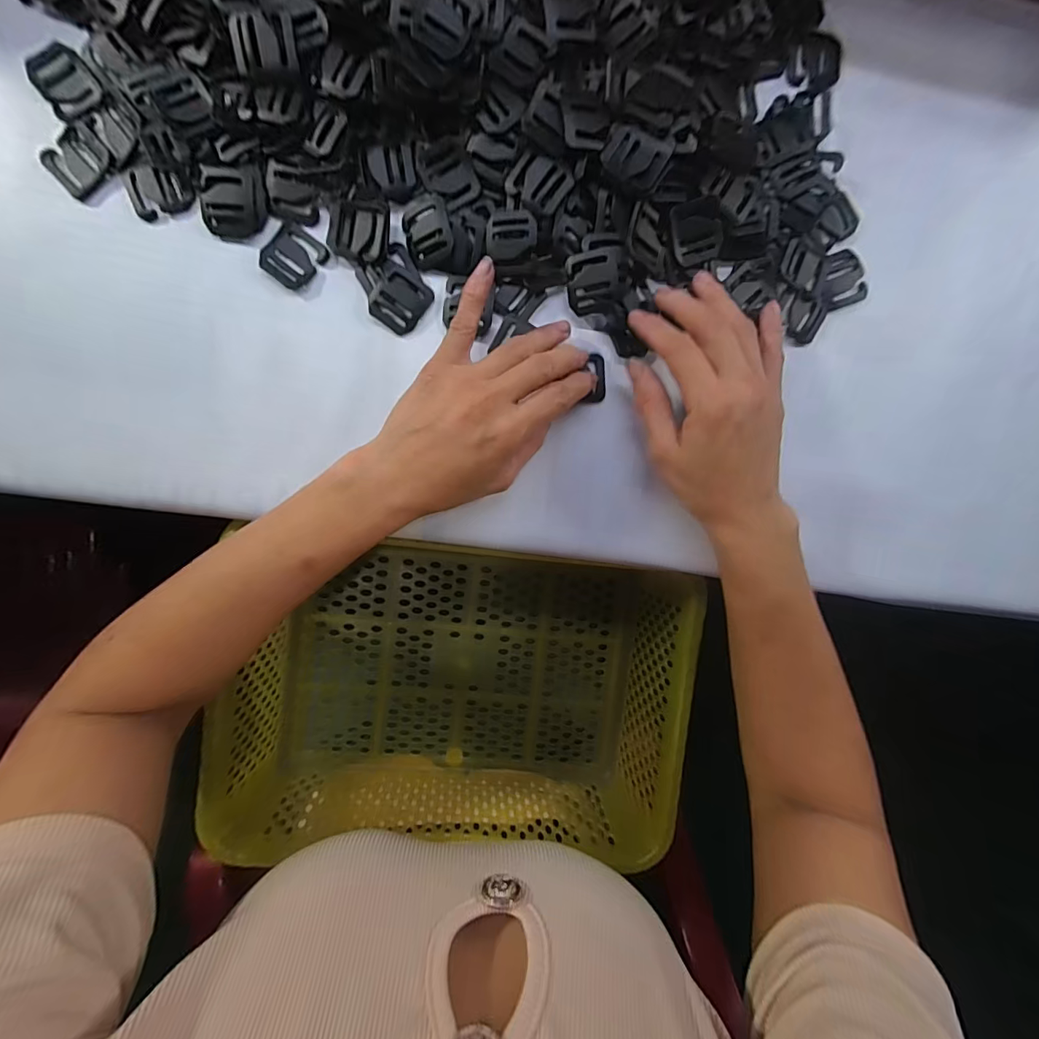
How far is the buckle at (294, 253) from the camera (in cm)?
27.2
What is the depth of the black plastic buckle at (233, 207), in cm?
26.5
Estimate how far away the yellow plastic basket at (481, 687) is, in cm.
37.9
